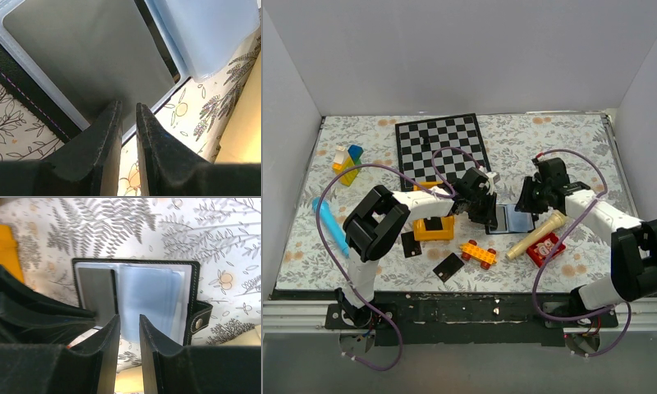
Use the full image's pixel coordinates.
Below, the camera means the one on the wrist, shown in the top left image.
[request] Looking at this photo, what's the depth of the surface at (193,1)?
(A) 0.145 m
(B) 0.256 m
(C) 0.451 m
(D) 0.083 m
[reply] A
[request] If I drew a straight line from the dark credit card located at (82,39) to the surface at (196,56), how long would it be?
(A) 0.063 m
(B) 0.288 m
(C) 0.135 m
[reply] A
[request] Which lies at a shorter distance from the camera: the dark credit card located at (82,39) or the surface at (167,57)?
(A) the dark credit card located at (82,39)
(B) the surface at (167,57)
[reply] A
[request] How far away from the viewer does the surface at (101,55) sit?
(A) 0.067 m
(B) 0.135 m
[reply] B
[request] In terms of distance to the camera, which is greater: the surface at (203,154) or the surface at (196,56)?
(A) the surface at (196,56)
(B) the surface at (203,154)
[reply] B
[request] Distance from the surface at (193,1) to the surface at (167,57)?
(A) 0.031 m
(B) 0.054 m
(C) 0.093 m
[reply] A
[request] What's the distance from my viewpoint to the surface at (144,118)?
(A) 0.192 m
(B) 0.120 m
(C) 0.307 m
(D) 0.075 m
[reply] B
